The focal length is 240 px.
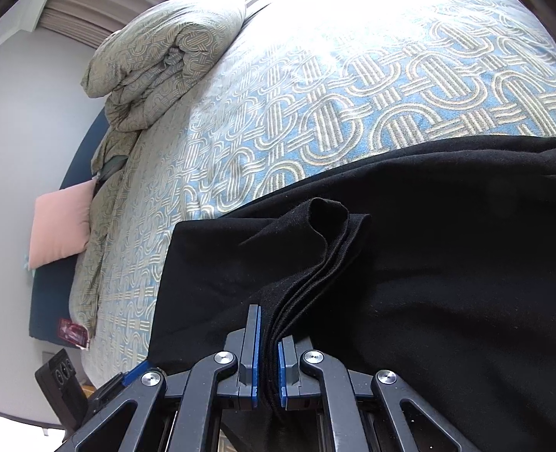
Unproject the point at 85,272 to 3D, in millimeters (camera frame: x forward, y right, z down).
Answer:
(665, -710, 152)

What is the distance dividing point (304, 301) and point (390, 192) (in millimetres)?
86

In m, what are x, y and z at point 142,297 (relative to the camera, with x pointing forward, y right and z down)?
(0.381, -0.252, 0.128)

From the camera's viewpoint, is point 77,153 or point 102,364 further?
point 77,153

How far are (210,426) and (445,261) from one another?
0.13 meters

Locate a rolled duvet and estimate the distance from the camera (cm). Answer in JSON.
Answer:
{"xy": [167, 56], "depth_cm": 58.6}

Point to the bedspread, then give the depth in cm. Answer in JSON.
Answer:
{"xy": [382, 76], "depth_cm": 20.3}

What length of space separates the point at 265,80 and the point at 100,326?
806mm

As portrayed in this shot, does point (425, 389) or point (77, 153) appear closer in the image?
point (425, 389)

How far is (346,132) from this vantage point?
0.21 metres

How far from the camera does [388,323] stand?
114 mm

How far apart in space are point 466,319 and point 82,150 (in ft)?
5.41

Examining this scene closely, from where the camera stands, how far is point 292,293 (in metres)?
0.11

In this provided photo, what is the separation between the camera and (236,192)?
11.19 inches

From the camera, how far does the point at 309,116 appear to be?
0.828ft

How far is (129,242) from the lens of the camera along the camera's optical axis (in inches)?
21.28

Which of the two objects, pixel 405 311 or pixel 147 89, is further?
pixel 147 89

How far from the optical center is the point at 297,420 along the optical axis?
104mm

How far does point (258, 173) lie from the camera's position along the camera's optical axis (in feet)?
0.89
